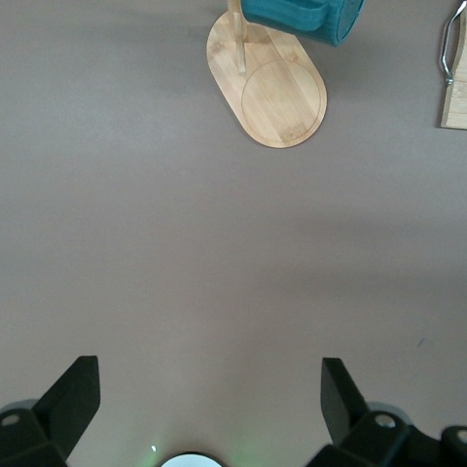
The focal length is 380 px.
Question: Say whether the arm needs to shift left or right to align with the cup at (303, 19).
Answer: right

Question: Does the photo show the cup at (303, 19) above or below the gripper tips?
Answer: above

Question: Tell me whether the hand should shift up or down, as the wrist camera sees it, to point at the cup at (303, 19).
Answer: up

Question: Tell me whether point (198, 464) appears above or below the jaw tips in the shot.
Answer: below

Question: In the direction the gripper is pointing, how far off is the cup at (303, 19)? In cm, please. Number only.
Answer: 17.2

